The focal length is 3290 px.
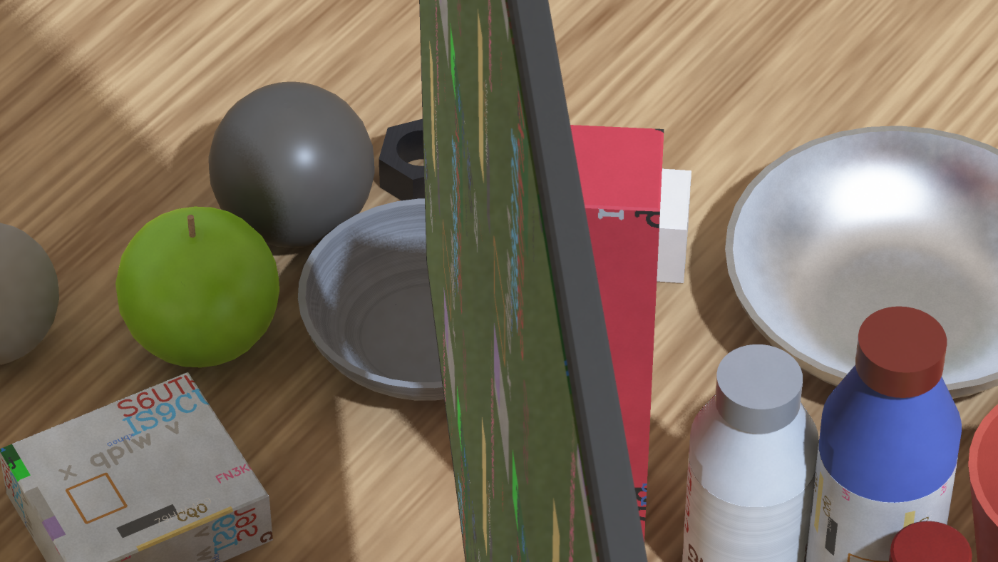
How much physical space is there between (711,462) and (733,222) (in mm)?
166

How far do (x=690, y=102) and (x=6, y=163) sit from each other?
28.9 centimetres

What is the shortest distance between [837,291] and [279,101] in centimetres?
23.5

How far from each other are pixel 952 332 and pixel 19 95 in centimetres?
40.8

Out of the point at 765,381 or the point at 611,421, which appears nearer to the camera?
the point at 611,421

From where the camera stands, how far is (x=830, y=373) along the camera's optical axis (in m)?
1.248

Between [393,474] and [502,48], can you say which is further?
[393,474]

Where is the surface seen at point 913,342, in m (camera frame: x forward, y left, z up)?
(1.113, -0.140, -0.021)

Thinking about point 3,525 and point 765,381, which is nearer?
point 765,381

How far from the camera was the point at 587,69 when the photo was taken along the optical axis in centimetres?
141.0

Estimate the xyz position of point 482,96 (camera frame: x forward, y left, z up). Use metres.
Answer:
(0.830, 0.004, 0.046)

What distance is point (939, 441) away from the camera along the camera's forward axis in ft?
3.706

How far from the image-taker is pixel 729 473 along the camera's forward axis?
1.158m

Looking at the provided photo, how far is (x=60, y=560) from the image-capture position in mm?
1203

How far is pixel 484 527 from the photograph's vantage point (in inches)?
38.04

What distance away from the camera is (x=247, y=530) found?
1.224 metres

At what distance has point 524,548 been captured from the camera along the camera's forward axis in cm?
81.4
